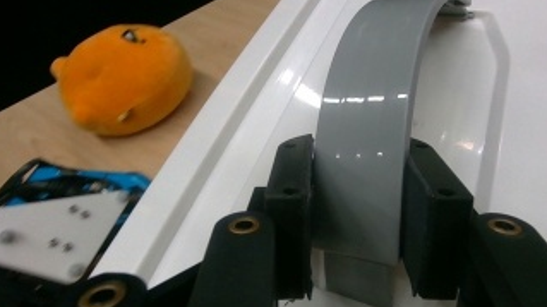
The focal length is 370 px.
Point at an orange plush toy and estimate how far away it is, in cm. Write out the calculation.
Position in the image: (124, 74)
Opposite edges: (68, 107), (183, 49)
Size in the image = √((183 - 68)² + (107 - 49)²) = 129 px
True size ≈ 13.8 cm
Depth = focal length · true size / size in the image = 370 · 13.8 / 129 = 39.6 cm
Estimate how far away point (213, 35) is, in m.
0.60
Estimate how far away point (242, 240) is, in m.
0.07
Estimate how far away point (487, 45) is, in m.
0.17
